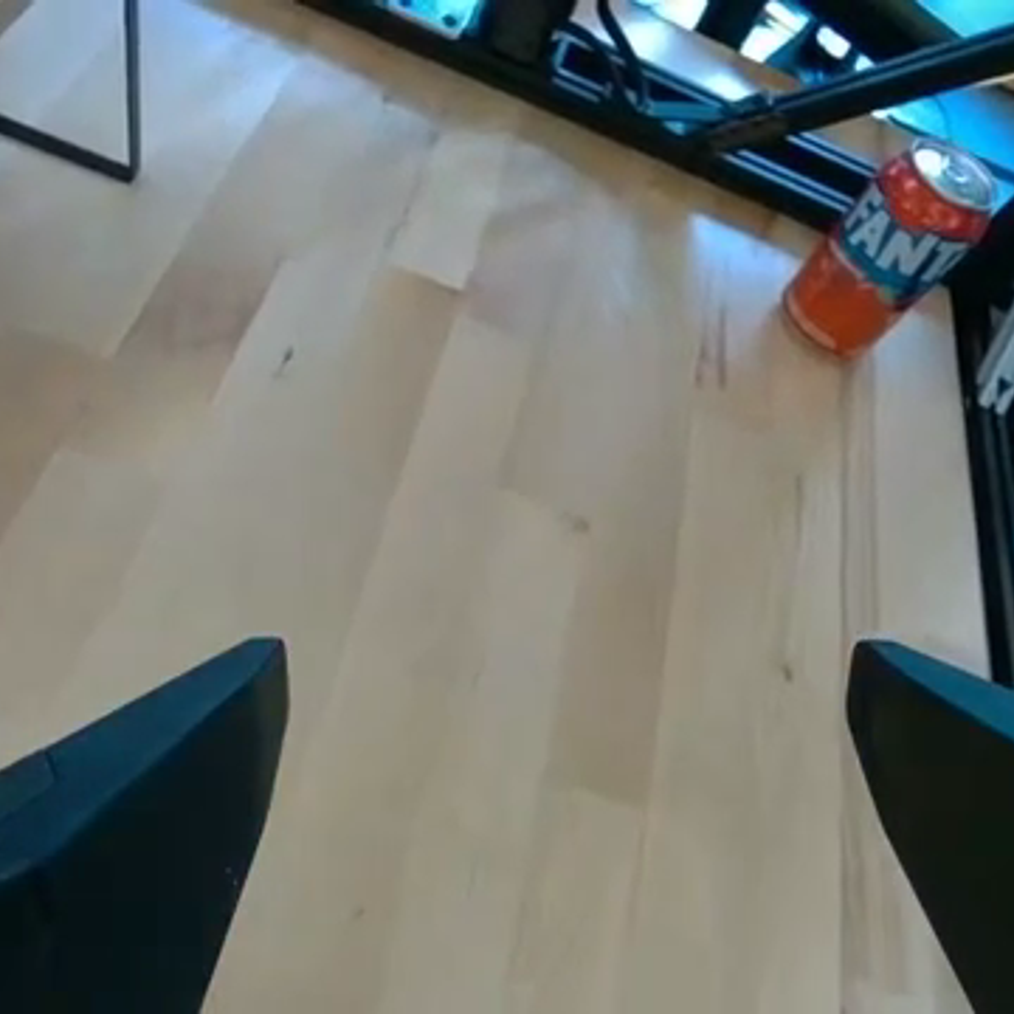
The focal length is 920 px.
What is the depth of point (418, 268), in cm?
49.6
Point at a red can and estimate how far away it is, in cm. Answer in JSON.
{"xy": [908, 229], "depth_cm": 48.5}
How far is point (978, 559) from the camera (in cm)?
52.2
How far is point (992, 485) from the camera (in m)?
0.554
